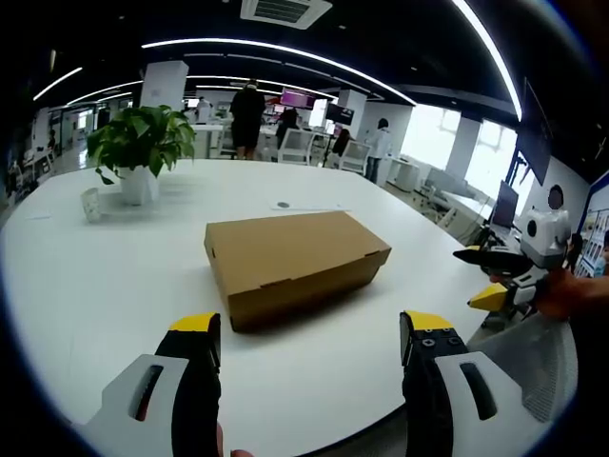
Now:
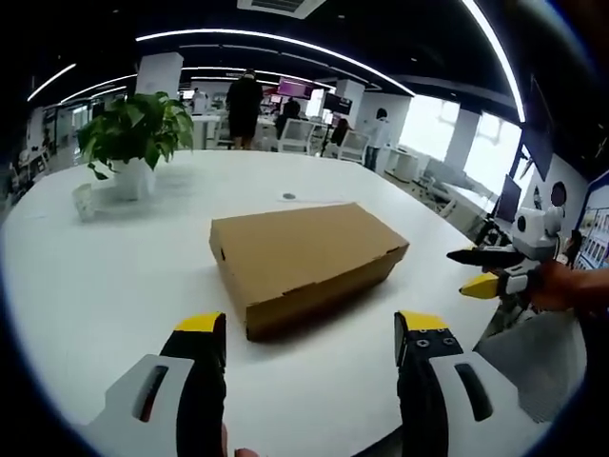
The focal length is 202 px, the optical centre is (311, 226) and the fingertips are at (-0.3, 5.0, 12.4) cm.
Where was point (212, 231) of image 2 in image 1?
[207, 234]
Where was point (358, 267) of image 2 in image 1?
[335, 267]
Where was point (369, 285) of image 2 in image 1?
[354, 286]
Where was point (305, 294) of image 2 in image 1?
[284, 289]
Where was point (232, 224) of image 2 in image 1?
[226, 227]
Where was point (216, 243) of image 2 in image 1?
[209, 244]
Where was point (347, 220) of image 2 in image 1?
[333, 225]
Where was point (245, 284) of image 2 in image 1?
[229, 278]
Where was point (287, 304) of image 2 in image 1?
[267, 297]
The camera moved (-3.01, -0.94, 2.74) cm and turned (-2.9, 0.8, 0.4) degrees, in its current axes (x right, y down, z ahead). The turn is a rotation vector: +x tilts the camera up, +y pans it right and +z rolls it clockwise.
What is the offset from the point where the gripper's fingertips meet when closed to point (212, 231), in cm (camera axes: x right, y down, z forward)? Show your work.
Match in image 1: (207, 234)
Lens distortion: small
Without the rotation = (207, 234) rotated by (2.9, -0.8, -0.4) degrees = (204, 225)
Parallax in x = 204 - 212 = -8 px, too small to triangulate
Depth by eye ~ 26.8 cm
Right of the camera ~ -14.4 cm
Down from the camera ~ 0.8 cm
Offset = (right, down, depth) - fingertips = (-14.4, 0.8, 26.8) - (-0.3, 5.0, 12.4) = (-14.1, -4.2, 14.4) cm
Between the fingers? no
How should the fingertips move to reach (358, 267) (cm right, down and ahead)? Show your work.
Match in image 1: (335, 267)
Lens distortion: small
Without the rotation = (335, 267) rotated by (2.9, -0.8, -0.4) degrees = (332, 256)
Parallax in x = 332 - 358 = -26 px
Pixels from centre = 332 - 311 = 21 px
Depth = (focal length * move right - pixels from centre * move ahead) / parallax = (202 * (-3.01) - 21 * 2.74) / (-26) = (-608.02 - 57.54) / (-26) = -665.56 / (-26) = 25.6 cm
Right of the camera ~ 6.1 cm
Down from the camera ~ 5.3 cm
Offset = (right, down, depth) - fingertips = (6.1, 5.3, 25.6) - (-0.3, 5.0, 12.4) = (6.4, 0.3, 13.2) cm
Between the fingers? no
